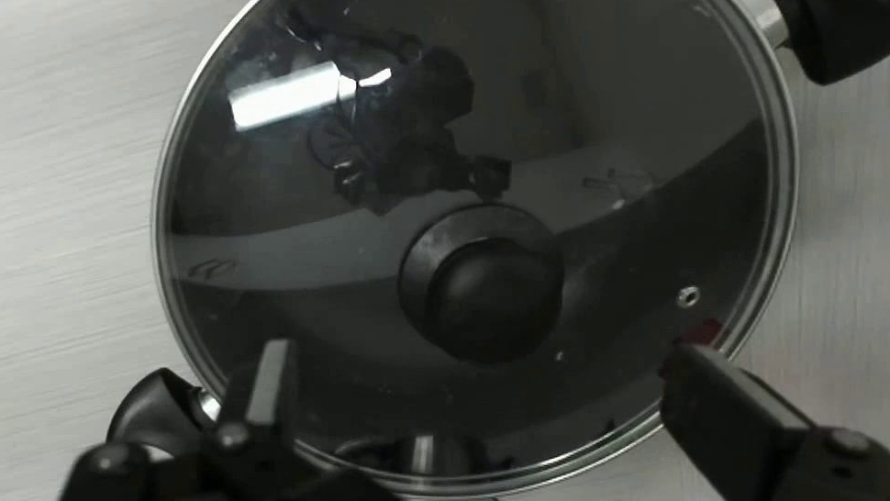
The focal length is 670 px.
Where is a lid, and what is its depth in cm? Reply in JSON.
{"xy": [442, 239], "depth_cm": 23.0}
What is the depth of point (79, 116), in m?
0.34
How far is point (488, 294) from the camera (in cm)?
22.4
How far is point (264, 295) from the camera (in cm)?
28.1
